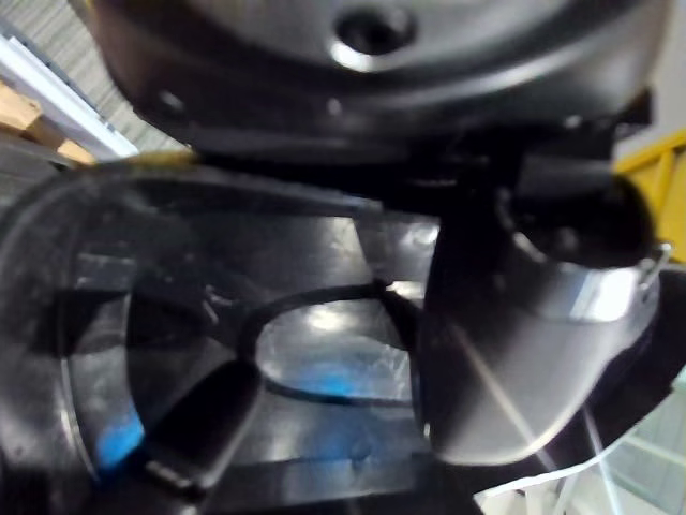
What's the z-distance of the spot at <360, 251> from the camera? 4.8 in from the camera.
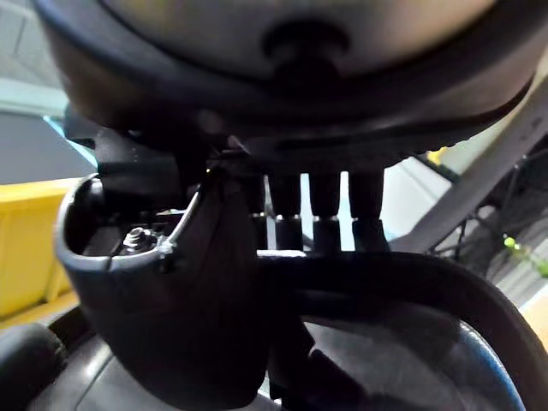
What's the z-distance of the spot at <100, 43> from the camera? 2.0 in from the camera.
